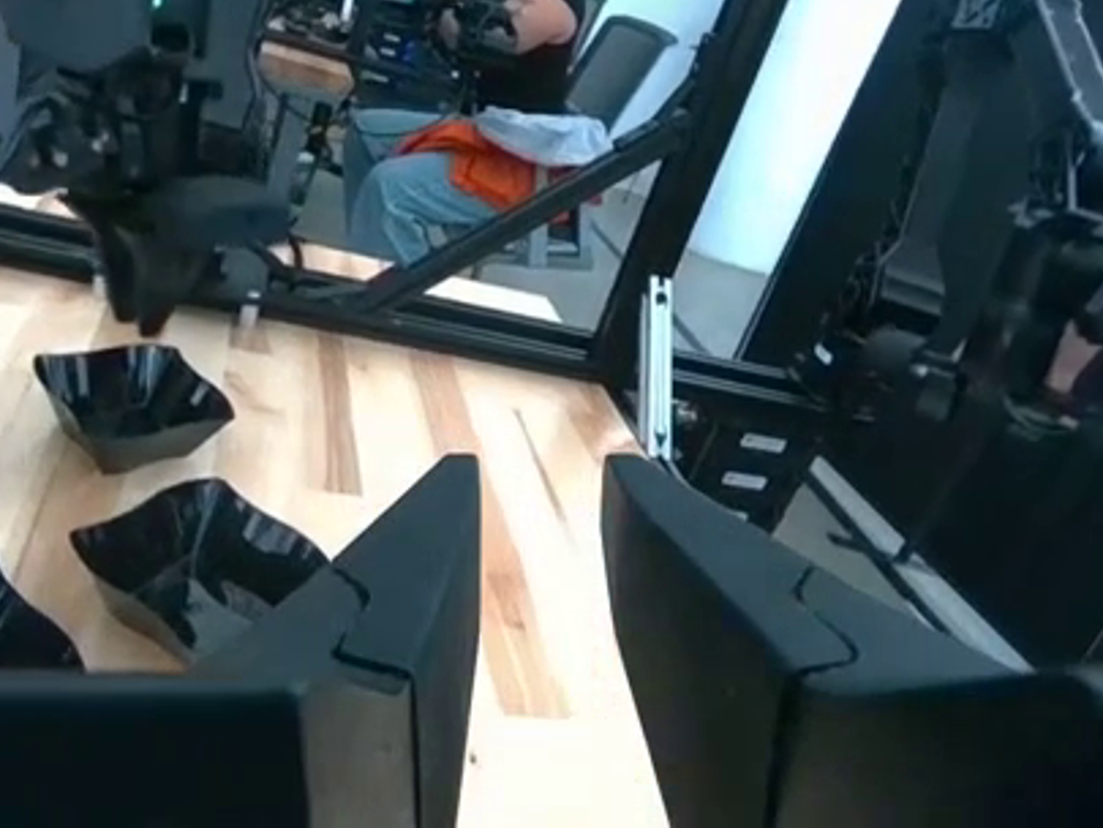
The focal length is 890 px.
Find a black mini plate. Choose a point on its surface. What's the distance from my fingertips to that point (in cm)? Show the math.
Where the fingertips would meet: at (547, 501), depth ≈ 11.0 cm
Black mini plate: at (197, 559), depth ≈ 42.2 cm
Forward = object depth - fingertip depth = 42.2 - 11.0 = 31.2 cm
Right of the fingertips ≈ -13.9 cm
Down from the fingertips ≈ 8.3 cm
Distance = √(forward² + right² + down²) = √(31.2² + (-13.9)² + 8.3²) = 35.2 cm
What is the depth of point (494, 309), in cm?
83.4
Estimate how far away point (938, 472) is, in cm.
254.7
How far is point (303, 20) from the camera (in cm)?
228.6
